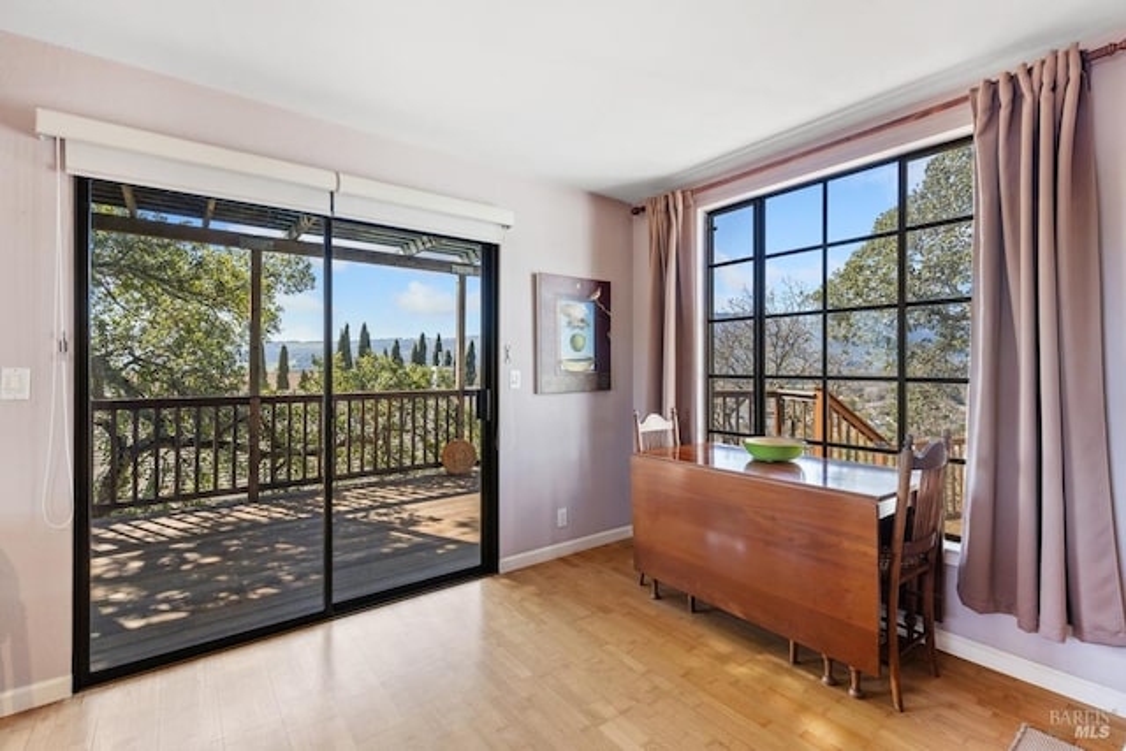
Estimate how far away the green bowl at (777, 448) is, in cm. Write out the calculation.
Endpoints: (744, 448), (804, 448)
Physical size ≈ 29.4 cm
Size in pixels = 804 - 744 = 60 px
Focal length ≈ 520 px
Distance = focal length × physical size / size in pixels = 520 × 29.4 / 60 = 254.8 cm
